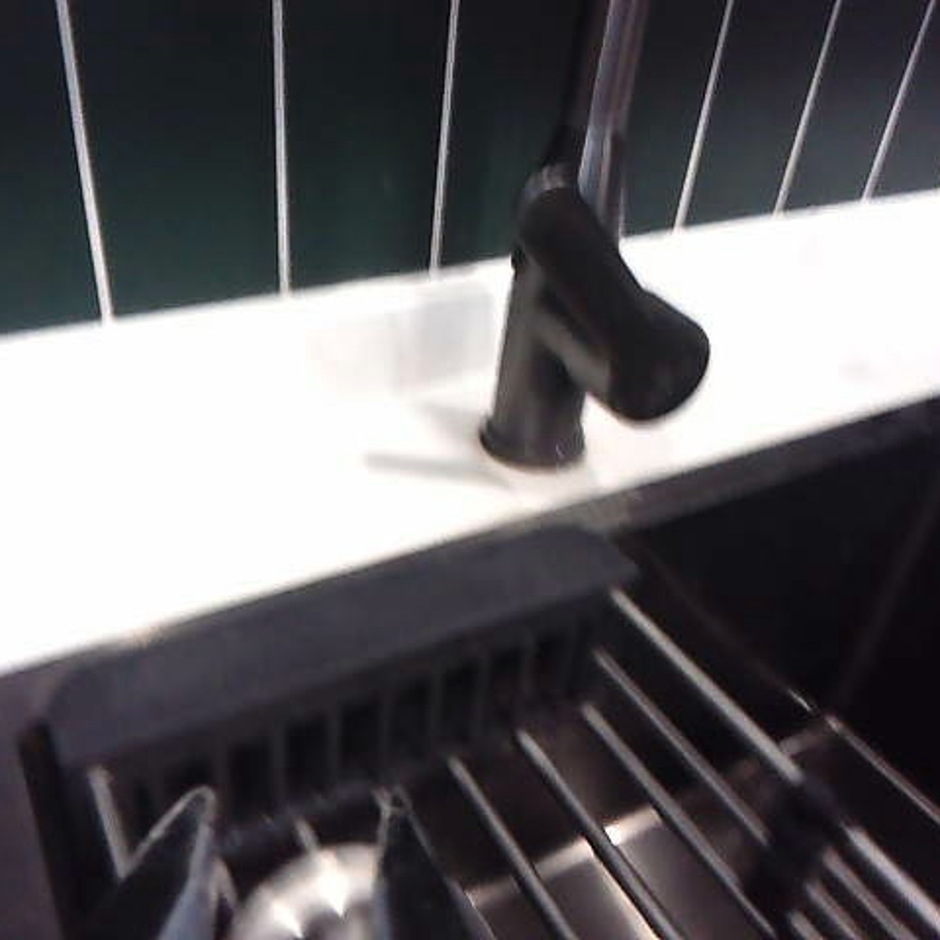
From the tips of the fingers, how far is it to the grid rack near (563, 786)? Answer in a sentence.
It measures 10 inches.
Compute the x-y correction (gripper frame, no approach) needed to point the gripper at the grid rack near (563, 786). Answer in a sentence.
Move the gripper 3 inches right and 7 inches down.
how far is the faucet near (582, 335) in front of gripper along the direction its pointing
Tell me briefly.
Roughly 10 inches ahead of the tips.
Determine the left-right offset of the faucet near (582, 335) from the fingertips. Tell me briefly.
Around 3 inches right.
